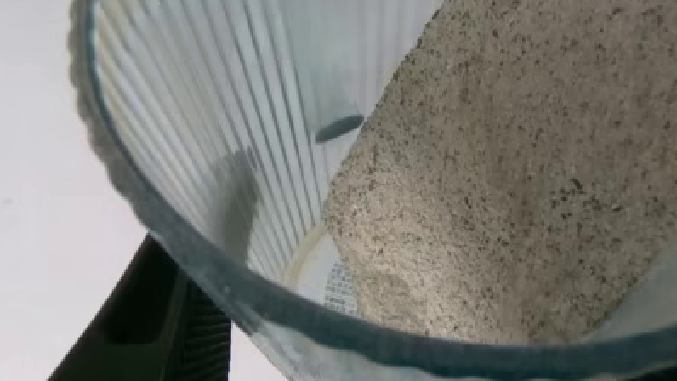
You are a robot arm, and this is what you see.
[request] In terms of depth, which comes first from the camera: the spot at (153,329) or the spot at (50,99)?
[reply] the spot at (153,329)
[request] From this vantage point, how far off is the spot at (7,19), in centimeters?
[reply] roughly 31.4 centimetres
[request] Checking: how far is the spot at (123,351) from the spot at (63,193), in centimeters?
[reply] roughly 32.5 centimetres
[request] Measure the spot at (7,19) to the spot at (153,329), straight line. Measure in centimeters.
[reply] roughly 30.3 centimetres
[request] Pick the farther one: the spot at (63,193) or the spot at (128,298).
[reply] the spot at (63,193)
